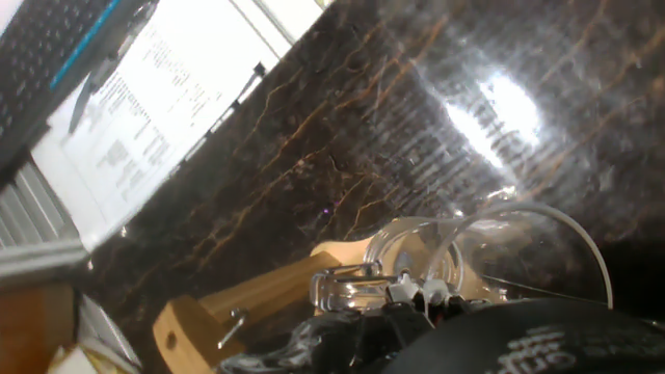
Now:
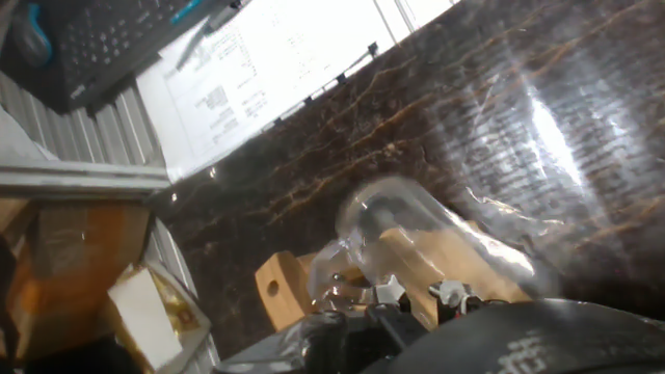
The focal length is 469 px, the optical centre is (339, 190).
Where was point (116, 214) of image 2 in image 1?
[34, 300]
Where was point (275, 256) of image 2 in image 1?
[169, 304]
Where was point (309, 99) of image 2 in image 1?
[209, 133]
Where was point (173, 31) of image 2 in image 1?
[55, 97]
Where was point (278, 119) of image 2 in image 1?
[183, 161]
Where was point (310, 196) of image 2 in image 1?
[232, 232]
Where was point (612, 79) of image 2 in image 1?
[489, 47]
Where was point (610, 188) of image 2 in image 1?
[515, 155]
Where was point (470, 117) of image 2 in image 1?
[368, 117]
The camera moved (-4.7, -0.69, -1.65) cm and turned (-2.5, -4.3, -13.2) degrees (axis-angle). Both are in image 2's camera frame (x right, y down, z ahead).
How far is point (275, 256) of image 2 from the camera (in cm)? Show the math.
Match in image 1: (169, 304)
Lens distortion: small
Corrected for the turn = (169, 304) rotated by (2.5, 4.3, 13.2) degrees = (190, 244)
Shift in x = 190 - 275 = -85 px
Pixels from centre = 190 - 339 = -149 px
Depth = (focal length × move right - pixels from centre × move ahead) / shift = (469 × (-4.7) - (-149) × (-1.65)) / (-85) = (-2204.3 - 245.85) / (-85) = -2450.15 / (-85) = 28.8 cm
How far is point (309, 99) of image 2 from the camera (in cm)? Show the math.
Match in image 1: (209, 133)
Lens distortion: small
Corrected for the turn = (209, 133) rotated by (2.5, 4.3, 13.2) degrees = (264, 89)
Shift in x = 264 - 309 = -45 px
Pixels from centre = 264 - 339 = -75 px
Depth = (focal length × move right - pixels from centre × move ahead) / shift = (469 × (-4.7) - (-75) × (-1.65)) / (-45) = (-2204.3 - 123.75) / (-45) = -2328.05 / (-45) = 51.7 cm
